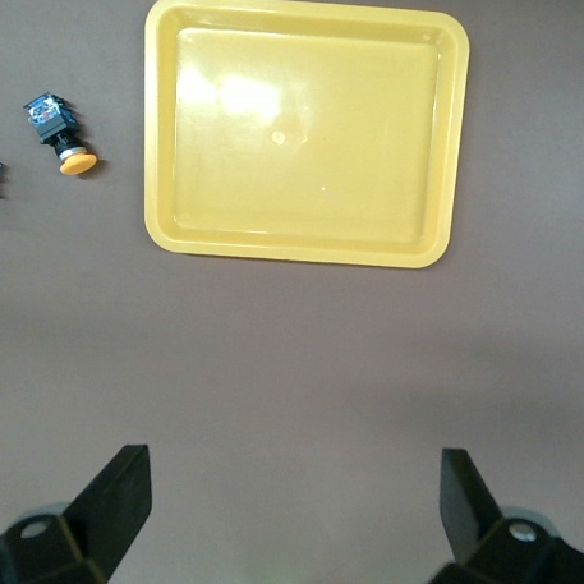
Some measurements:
### 0.46 m: is the tray wider than that?
no

### Depth of the tray from the viewer in meters?
about 0.545 m

